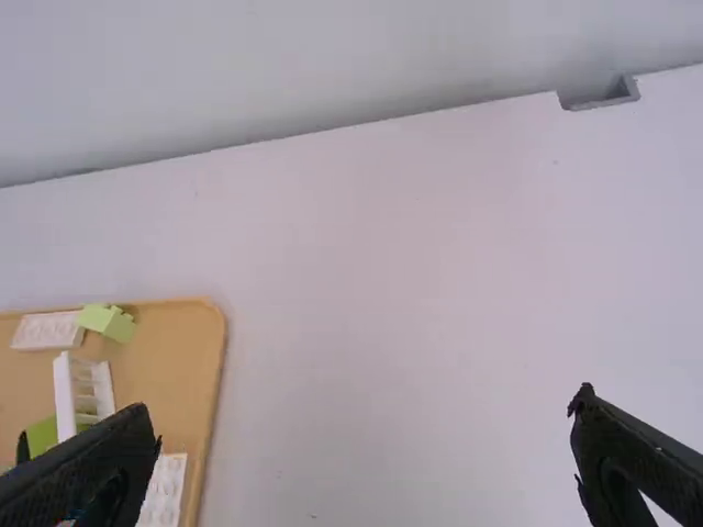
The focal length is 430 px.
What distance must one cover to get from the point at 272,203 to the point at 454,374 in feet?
0.759

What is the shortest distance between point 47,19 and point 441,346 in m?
0.428

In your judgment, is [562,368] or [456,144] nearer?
[562,368]

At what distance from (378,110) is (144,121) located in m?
0.254

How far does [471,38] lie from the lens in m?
0.384

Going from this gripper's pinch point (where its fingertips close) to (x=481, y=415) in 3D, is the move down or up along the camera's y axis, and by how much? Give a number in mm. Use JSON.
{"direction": "down", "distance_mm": 65}

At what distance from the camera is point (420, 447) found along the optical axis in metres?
0.285

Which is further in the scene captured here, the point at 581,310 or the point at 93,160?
the point at 93,160

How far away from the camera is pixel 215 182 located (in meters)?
0.442

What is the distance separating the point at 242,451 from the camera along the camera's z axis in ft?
1.009

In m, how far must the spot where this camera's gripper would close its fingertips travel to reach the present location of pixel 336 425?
0.222

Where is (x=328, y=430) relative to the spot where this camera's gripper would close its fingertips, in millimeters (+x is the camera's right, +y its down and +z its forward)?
(-23, 81, 207)

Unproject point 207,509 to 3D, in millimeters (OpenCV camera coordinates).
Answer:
(-107, 168, 294)

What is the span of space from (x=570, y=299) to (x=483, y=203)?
105 millimetres

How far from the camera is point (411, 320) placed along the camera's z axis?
12.90 inches

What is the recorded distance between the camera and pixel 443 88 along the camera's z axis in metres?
0.430

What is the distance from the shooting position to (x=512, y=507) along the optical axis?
0.847ft

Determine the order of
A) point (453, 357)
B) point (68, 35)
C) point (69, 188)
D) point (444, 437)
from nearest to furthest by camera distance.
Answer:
point (444, 437)
point (453, 357)
point (68, 35)
point (69, 188)

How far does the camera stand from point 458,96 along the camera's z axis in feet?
1.434

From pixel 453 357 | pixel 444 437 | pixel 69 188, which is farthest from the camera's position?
pixel 69 188

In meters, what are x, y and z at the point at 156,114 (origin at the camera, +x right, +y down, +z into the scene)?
(-0.219, -0.164, 0.455)

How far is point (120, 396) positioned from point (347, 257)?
0.217 m

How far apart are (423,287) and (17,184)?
55.0 cm

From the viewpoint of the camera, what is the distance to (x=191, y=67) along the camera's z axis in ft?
1.335

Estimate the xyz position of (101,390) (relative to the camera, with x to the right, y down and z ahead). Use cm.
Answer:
(-20.8, 9.8, 34.1)

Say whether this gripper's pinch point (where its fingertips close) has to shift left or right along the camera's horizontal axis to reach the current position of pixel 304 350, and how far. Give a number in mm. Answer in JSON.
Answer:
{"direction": "left", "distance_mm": 44}

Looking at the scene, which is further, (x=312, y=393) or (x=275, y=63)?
(x=275, y=63)
